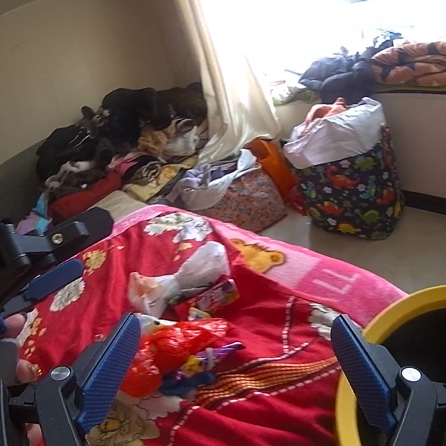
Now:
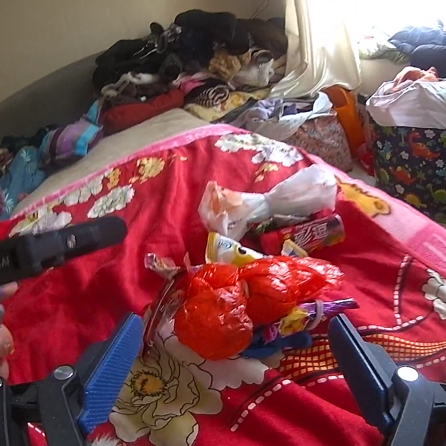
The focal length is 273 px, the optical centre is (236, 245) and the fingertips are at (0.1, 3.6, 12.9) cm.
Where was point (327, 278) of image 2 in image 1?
[212, 332]
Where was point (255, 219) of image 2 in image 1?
[169, 295]
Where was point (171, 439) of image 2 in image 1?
out of view
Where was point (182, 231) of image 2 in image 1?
[122, 312]
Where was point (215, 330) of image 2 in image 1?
[133, 377]
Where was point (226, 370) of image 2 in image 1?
[156, 405]
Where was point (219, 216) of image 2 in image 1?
[141, 299]
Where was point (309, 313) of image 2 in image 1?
[203, 358]
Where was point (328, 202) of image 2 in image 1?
[222, 270]
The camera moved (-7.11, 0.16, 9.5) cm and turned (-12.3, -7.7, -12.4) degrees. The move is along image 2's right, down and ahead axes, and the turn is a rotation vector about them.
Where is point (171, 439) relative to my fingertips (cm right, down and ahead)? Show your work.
Match in image 1: out of view, so can't triangulate
Depth by eye: about 15.9 cm
Right of the camera: about -4.7 cm
Down from the camera: about 14.2 cm
From the fingertips = (right, down, depth) - fingertips = (-4.7, 14.2, 15.9) - (0.1, 3.6, 12.9) = (-4.8, 10.6, 3.0) cm
Between the fingers? no
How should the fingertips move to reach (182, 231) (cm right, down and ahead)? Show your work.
Match in image 1: (122, 312)
Lens distortion: too large to triangulate
Depth by eye: about 35.8 cm
Right of the camera = (x - centre x) * depth / focal length = (182 - 236) * 35.8 / 273 = -7.1 cm
Down from the camera = (y - centre y) * depth / focal length = (231 - 245) * 35.8 / 273 = -1.8 cm
From the fingertips = (right, down, depth) - fingertips = (-7.1, -1.8, 35.8) - (0.1, 3.6, 12.9) = (-7.2, -5.4, 22.9) cm
Between the fingers? no
